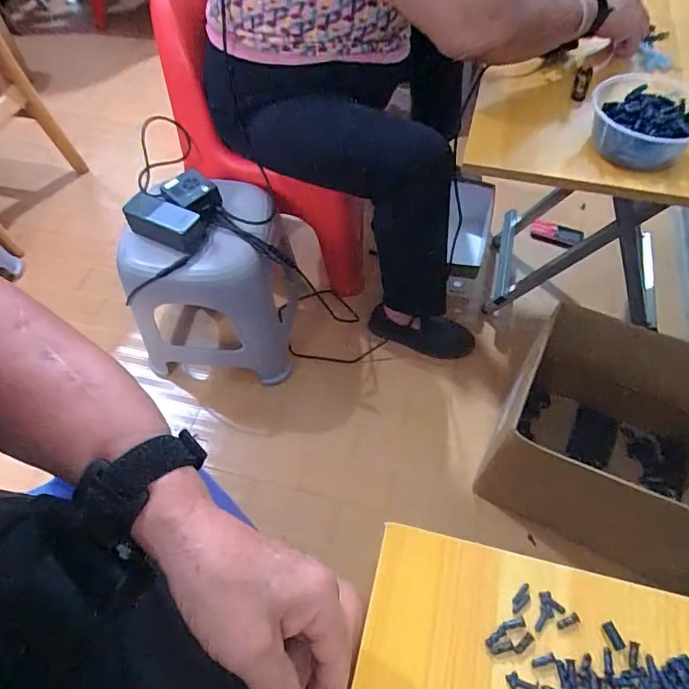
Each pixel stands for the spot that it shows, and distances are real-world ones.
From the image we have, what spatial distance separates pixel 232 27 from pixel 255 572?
918mm

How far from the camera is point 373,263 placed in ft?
3.696

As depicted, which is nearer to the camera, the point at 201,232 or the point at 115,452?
the point at 115,452

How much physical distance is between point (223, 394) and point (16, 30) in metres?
1.961

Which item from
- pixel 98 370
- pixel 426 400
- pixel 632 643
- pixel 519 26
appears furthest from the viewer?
pixel 426 400

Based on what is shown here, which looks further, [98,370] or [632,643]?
[632,643]

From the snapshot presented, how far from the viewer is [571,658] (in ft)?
1.076

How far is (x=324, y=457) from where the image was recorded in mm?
983

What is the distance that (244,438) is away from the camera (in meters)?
0.997

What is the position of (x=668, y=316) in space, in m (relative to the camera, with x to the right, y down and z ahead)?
(0.827, -0.069, 1.240)

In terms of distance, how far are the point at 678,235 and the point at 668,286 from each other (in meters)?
0.135

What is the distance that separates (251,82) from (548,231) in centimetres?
83.2

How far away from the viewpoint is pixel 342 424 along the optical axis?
1011 millimetres

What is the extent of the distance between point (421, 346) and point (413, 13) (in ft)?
1.956

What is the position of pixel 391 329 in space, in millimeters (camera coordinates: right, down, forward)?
(105, -31, 1093)

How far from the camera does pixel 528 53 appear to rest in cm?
73.8

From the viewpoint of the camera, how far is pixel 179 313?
124.1 centimetres

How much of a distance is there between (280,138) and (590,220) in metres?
0.941

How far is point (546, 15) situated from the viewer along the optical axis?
2.248 ft

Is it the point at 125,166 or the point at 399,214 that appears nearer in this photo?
the point at 399,214

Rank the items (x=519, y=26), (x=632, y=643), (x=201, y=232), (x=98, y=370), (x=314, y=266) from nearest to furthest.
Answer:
(x=98, y=370), (x=632, y=643), (x=519, y=26), (x=201, y=232), (x=314, y=266)

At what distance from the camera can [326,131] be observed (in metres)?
0.986

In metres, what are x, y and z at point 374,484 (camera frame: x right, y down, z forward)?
(0.059, 0.278, 0.948)
